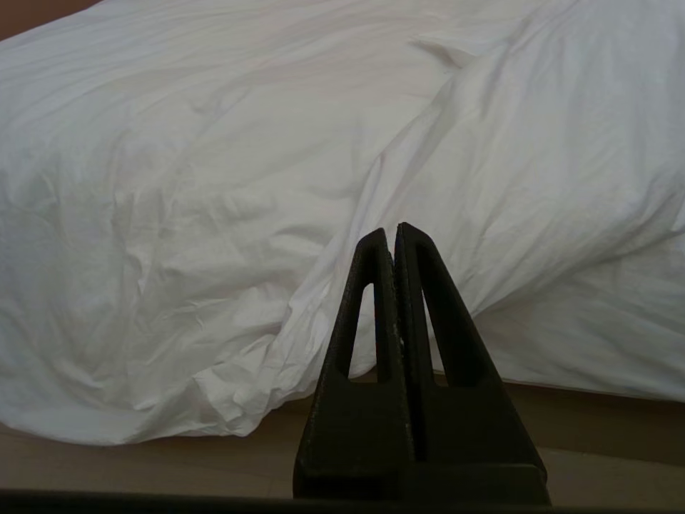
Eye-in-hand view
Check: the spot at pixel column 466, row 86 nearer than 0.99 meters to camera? Yep
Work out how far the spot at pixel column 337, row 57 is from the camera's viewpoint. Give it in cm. ~67.7 centimeters
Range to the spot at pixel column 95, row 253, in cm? ~56.1 centimeters
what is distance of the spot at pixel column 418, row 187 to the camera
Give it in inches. ~17.2 inches
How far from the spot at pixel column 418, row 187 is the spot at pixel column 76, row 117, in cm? ~44.3 centimeters
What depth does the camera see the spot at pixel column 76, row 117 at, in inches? ~23.0 inches
